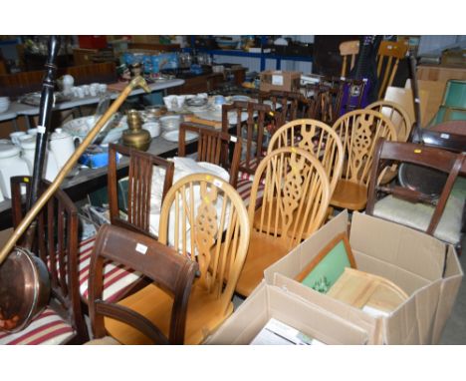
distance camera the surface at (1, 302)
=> roughly 1.53 metres
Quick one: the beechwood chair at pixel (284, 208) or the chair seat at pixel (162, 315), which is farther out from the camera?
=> the beechwood chair
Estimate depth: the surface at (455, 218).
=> roughly 2.00 metres
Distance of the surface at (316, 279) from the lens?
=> roughly 1.61 metres
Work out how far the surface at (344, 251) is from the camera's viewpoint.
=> roughly 1.73 metres
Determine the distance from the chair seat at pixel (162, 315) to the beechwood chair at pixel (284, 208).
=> roughly 0.65 metres
